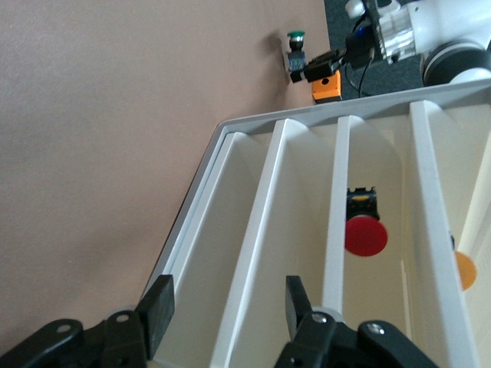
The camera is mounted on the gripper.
| the red button at (364, 230) up/down from approach axis (gripper frame) | up 1.9 cm |
| forward distance from the gripper tips along the tool axis to the red button at (364, 230) | 8.5 cm |
| the red button at (364, 230) horizontal offset from tool tip | right 10.8 cm |
